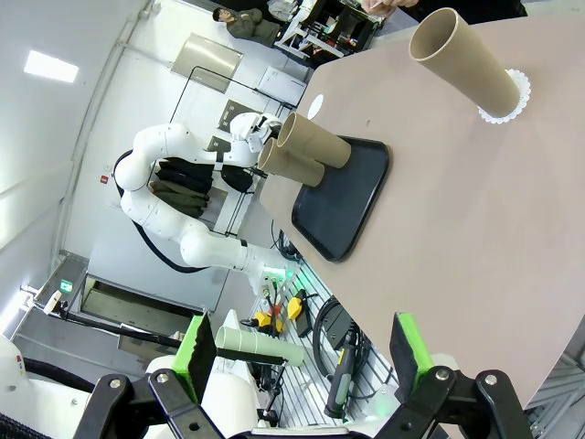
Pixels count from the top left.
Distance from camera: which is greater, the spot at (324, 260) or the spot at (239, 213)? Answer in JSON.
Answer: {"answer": "spot at (239, 213)"}
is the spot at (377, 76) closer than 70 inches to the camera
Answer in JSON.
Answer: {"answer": true}
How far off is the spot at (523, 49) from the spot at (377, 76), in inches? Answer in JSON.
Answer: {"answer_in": 17}
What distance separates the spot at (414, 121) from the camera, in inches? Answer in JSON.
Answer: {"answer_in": 23}
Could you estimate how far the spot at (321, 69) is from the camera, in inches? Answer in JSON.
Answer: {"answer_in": 45}
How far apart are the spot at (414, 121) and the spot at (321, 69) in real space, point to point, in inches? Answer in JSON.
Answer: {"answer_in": 28}
